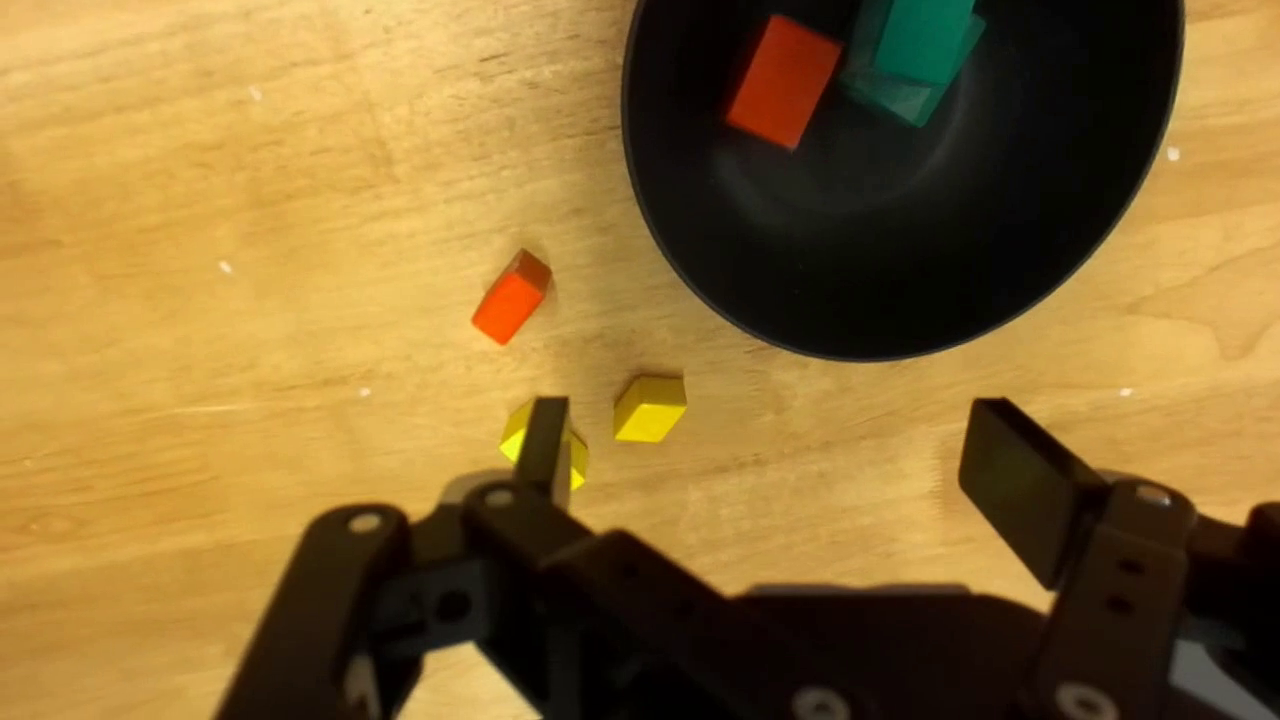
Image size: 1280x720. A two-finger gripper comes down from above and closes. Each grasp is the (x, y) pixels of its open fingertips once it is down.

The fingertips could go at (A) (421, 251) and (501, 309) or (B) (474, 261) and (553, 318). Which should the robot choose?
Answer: B

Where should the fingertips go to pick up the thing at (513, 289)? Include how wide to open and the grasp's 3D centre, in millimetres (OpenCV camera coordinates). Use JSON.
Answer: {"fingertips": [[477, 259], [554, 316]], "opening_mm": 39, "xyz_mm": [-53, -32, 305]}

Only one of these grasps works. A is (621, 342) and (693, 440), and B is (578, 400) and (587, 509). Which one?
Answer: A

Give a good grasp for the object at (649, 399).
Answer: [[651, 338], [657, 454]]

